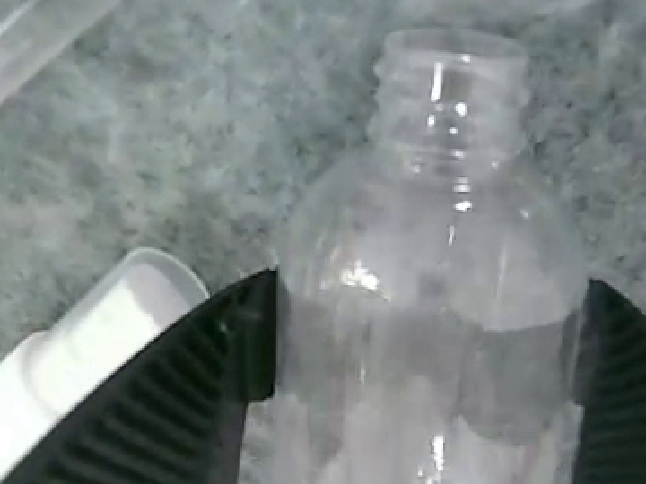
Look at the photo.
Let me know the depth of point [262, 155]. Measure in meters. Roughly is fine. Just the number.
0.13

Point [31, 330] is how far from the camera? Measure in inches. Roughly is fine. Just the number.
6

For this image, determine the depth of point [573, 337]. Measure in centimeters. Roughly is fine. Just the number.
12

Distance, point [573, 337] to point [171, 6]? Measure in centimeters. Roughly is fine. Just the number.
8

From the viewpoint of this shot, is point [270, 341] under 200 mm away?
Yes

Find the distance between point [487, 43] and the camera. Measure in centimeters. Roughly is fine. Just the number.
11

